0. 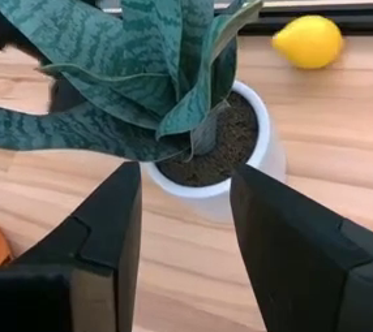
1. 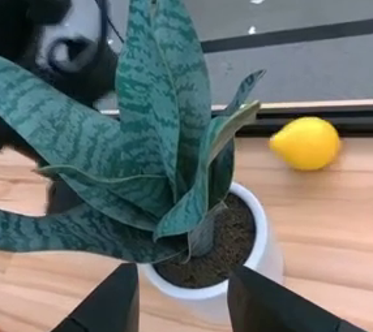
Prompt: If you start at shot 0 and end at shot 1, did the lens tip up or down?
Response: up

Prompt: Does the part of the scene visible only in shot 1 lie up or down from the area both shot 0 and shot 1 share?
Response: up

